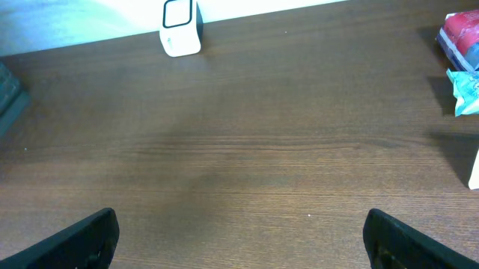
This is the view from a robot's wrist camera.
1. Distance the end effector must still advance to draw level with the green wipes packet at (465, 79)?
27.0 centimeters
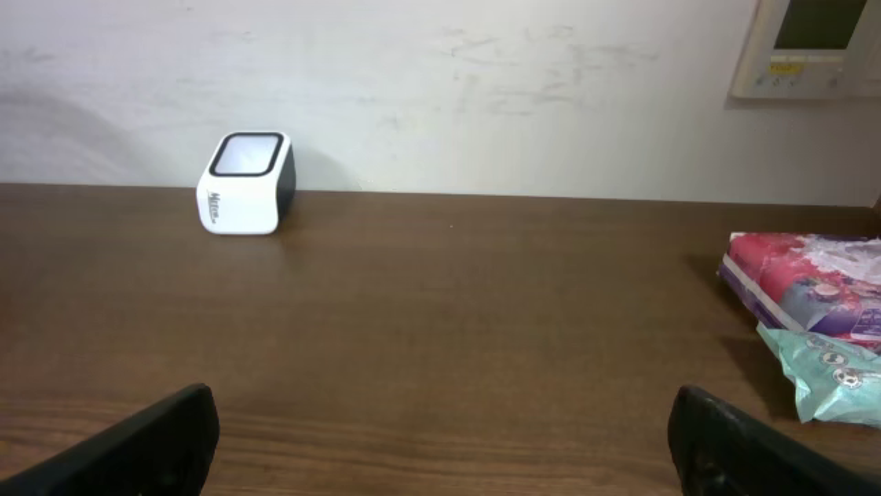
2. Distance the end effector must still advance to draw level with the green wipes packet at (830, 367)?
15.6 centimeters
